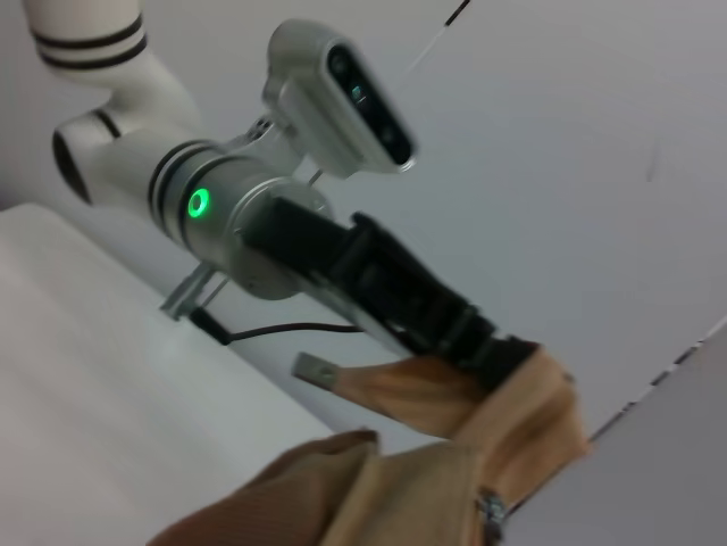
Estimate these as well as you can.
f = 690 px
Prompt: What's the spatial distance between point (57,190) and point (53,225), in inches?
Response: About 2.5 inches.

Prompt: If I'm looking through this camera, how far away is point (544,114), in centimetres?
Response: I'd say 66.0 centimetres.

